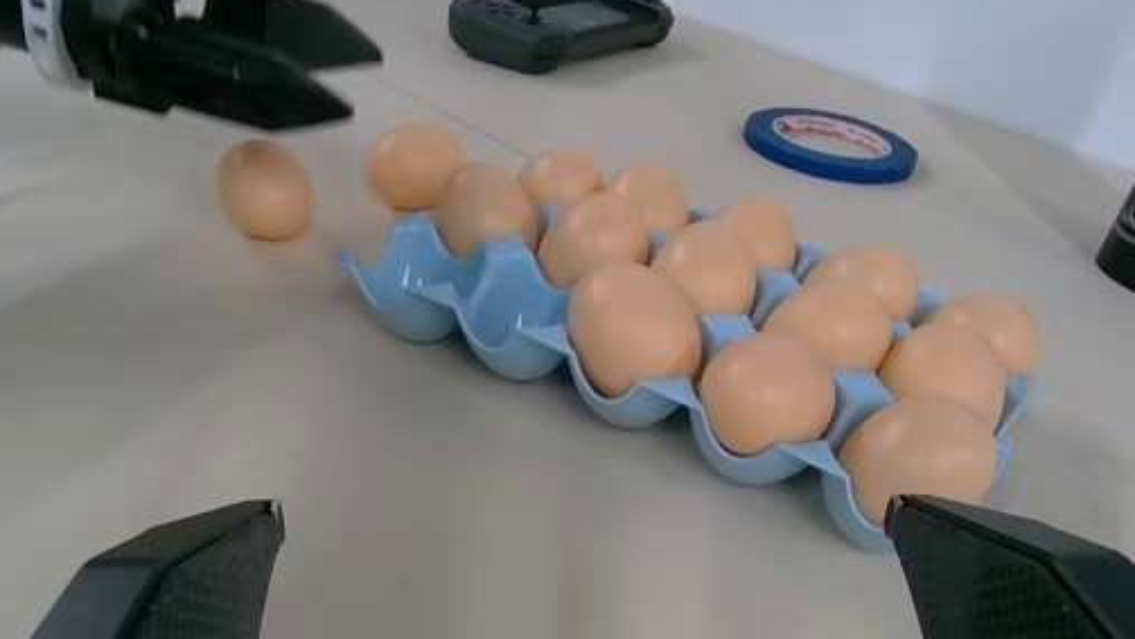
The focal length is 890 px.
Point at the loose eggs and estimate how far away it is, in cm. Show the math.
Position in the image: (267, 188)
Edge pixels: (217, 191), (314, 191)
Span in pixels = 314 − 217 = 97 px
Actual span ≈ 4.0 cm
Depth = focal length × actual span ÷ span in pixels = 890 × 4.0 ÷ 97 = 36.7 cm
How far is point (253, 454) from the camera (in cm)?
28.0
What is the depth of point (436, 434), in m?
0.301
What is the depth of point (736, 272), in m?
0.329
